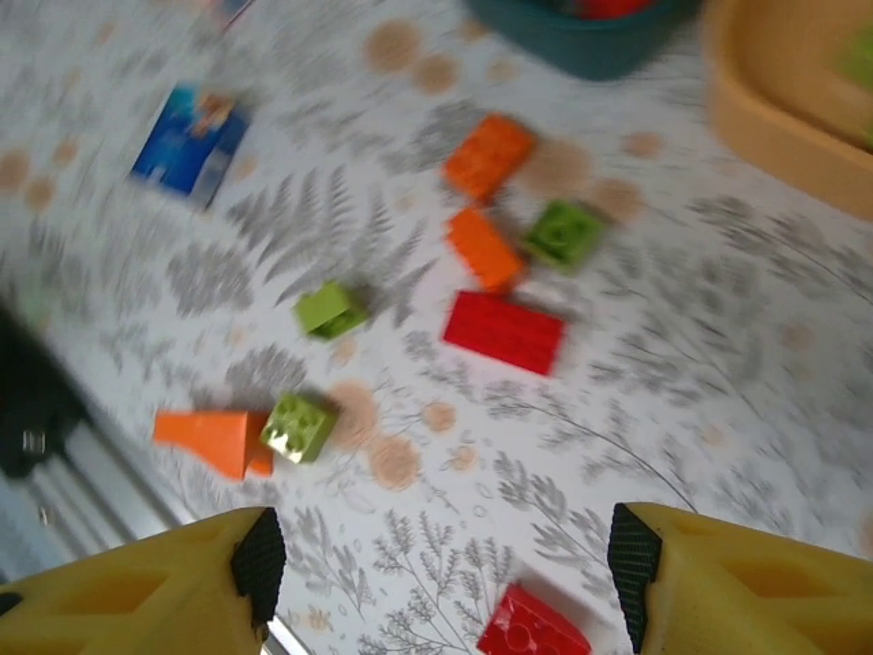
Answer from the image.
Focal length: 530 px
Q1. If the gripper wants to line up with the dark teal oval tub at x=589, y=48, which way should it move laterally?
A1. right

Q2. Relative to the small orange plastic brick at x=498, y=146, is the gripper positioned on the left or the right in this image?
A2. left

